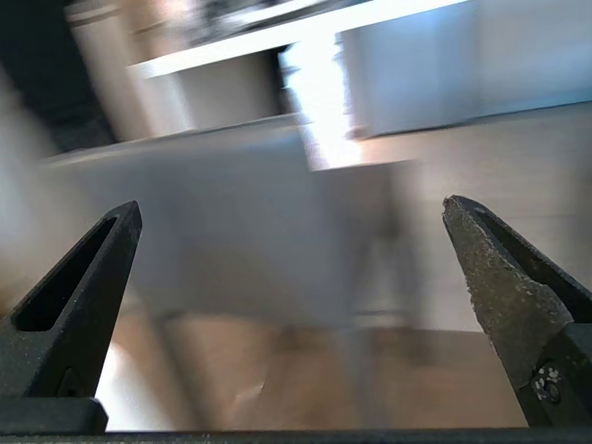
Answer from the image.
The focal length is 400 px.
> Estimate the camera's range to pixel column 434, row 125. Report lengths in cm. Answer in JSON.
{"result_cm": 245.6}
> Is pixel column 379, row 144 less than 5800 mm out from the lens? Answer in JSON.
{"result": true}
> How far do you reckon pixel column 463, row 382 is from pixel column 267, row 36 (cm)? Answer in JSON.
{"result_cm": 91.4}
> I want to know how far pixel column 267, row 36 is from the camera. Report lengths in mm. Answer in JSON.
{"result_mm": 850}
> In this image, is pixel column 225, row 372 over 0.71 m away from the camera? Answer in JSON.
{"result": true}
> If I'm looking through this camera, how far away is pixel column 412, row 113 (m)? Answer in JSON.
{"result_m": 2.447}
